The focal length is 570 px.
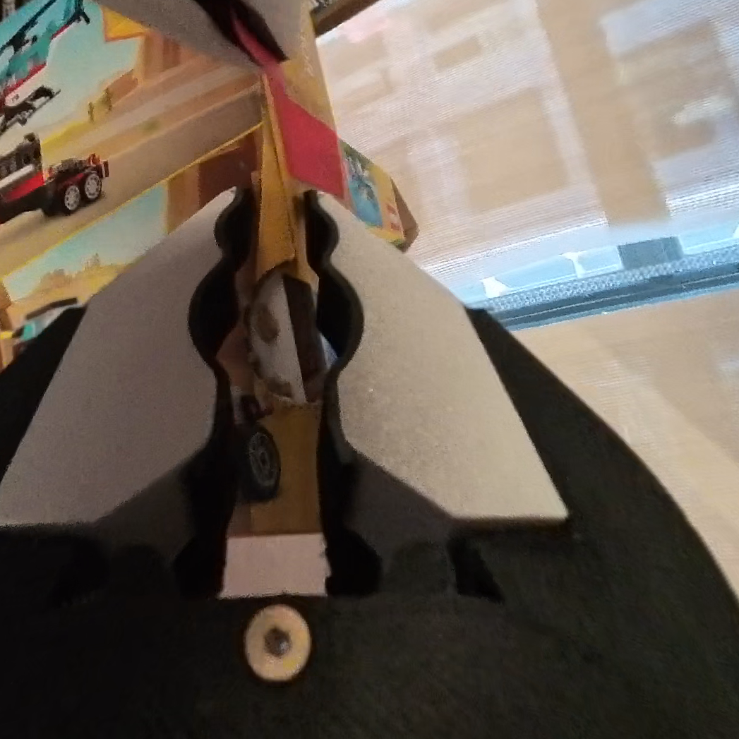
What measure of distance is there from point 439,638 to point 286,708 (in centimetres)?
1.4

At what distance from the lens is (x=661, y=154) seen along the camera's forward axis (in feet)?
1.852

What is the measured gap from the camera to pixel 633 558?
0.071 m

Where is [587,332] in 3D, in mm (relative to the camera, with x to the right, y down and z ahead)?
(205, -48, 599)

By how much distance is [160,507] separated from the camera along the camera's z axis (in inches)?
2.72

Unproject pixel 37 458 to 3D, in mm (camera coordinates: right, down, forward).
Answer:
(-42, 10, 69)

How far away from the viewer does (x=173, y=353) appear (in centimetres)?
8.4

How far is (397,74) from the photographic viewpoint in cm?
67.6

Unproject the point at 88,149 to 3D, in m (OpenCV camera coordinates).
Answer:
(-0.092, -0.072, 0.162)

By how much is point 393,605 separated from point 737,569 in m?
0.588

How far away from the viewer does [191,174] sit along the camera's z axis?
0.149 meters

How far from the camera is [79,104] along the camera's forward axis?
16.3 centimetres

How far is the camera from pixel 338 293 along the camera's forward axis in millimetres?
100

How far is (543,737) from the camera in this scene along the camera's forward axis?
55mm
